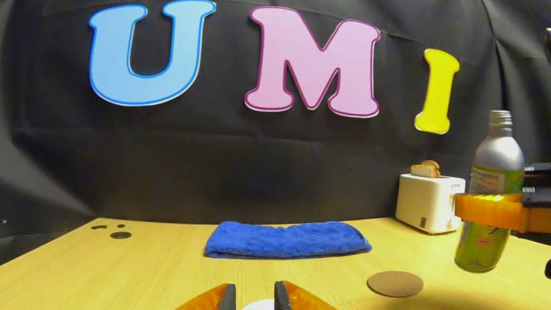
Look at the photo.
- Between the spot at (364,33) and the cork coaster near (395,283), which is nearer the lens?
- the cork coaster near (395,283)
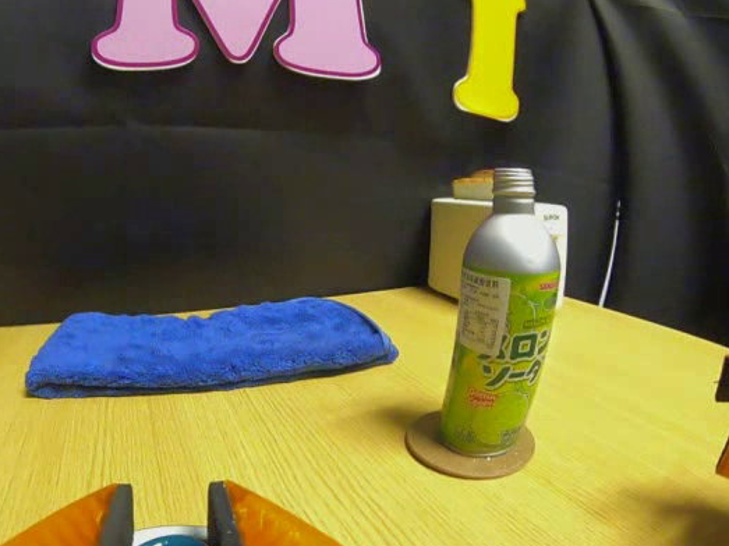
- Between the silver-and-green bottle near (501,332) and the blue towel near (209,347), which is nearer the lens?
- the silver-and-green bottle
